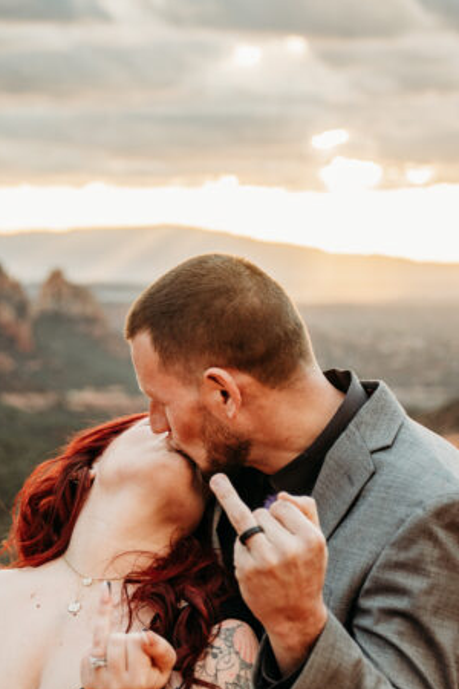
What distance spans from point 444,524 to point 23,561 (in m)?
0.91

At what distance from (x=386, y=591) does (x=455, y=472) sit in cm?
28

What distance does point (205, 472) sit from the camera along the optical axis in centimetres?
244

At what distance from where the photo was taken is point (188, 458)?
2.47 meters

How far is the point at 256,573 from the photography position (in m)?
1.92

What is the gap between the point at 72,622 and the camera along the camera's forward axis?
2395 millimetres

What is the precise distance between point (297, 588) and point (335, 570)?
14.8 inches

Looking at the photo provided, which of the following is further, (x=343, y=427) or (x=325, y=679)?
(x=343, y=427)

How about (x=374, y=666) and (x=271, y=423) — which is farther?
(x=271, y=423)

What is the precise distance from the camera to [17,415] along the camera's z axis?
66006 millimetres

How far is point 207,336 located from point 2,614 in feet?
2.24

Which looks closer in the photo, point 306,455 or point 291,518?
point 291,518

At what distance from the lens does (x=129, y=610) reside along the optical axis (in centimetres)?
228

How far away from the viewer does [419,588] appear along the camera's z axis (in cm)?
213

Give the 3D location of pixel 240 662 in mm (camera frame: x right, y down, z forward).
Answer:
(21, 559, 2239)

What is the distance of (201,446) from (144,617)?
1.15 ft

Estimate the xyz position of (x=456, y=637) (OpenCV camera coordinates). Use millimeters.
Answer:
(380, 488, 2136)

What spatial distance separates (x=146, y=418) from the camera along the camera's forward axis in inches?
106

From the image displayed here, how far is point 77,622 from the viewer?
2.39 m

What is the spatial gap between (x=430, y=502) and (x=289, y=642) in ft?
1.34

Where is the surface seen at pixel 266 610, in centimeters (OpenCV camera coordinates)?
(6, 41, 195)
